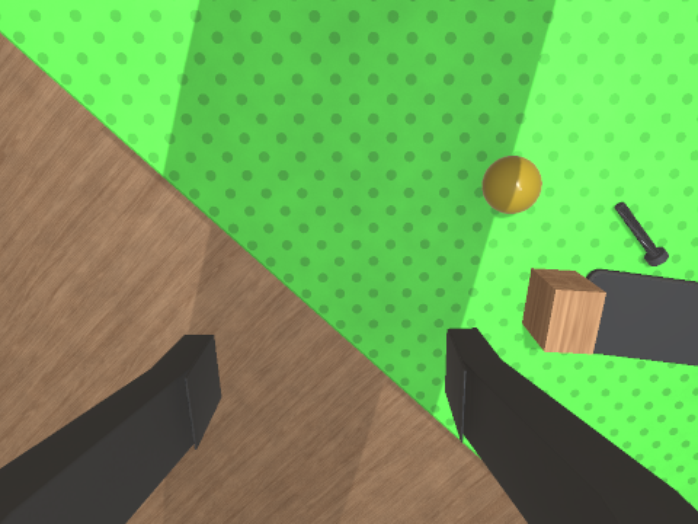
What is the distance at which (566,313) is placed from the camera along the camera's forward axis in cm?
32.6

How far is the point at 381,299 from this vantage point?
378 mm

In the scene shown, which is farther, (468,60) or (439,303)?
(439,303)

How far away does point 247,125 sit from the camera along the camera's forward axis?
1.126 ft

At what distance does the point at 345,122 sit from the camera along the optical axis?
0.341 m

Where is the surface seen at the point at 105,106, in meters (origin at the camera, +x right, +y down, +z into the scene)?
(-0.166, -0.106, 0.342)

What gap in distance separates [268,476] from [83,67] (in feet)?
3.546

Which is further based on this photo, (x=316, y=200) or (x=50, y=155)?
(x=50, y=155)

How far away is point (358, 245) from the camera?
1.201 ft

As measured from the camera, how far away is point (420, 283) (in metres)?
0.373

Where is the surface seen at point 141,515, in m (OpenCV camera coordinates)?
(-0.512, 0.631, 1.236)

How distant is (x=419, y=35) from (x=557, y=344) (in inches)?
9.08

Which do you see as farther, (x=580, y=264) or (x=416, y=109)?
(x=580, y=264)

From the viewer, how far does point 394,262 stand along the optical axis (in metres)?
0.369

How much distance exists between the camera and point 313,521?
123.4 cm

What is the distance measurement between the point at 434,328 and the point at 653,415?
0.208 m

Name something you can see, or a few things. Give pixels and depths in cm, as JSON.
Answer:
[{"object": "phone", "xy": [675, 319], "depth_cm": 36.9}, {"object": "ball", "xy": [512, 185], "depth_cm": 31.2}, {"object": "bolt", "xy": [642, 236], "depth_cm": 34.8}, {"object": "block", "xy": [563, 310], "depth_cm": 32.5}]

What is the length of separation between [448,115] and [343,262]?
5.13 inches
